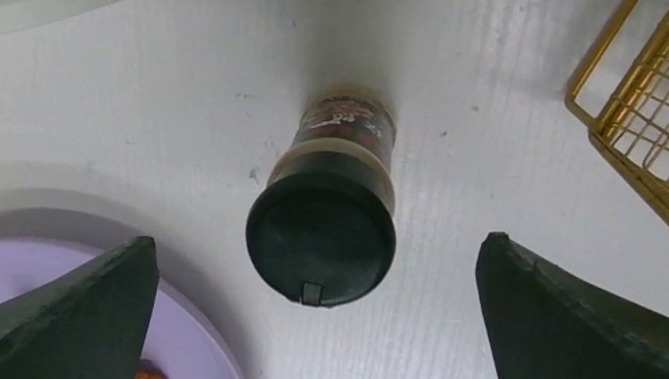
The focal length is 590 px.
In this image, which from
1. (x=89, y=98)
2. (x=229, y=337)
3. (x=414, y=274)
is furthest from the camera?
(x=229, y=337)

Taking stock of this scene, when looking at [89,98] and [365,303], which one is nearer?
[89,98]

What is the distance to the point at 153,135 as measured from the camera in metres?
0.265

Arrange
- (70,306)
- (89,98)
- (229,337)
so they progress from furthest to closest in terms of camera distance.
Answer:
(229,337) > (89,98) > (70,306)

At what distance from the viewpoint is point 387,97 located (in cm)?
24.9

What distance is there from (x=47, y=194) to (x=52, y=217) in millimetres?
13

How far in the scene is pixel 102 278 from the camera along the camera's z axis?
11.1 centimetres

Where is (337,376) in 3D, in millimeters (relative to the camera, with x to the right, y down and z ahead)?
(1, 98, 310)

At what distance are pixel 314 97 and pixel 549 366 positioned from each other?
169 millimetres

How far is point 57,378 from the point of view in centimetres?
9.2

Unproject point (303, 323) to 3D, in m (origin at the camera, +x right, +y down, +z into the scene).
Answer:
(-0.016, 0.068, 0.299)

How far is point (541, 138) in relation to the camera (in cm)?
25.0

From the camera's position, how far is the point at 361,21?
0.777ft

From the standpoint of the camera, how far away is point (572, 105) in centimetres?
23.5

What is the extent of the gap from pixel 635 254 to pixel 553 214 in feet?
0.139

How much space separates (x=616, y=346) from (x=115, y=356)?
0.299ft

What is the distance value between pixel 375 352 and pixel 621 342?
228 mm

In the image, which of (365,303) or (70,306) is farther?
(365,303)

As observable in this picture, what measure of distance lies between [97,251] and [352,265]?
0.531 ft

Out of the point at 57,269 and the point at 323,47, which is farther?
the point at 57,269

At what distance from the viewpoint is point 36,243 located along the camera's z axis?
0.269m

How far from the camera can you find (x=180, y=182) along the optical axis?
0.894 ft

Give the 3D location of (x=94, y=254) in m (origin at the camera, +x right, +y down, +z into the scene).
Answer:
(-0.111, 0.030, 0.270)
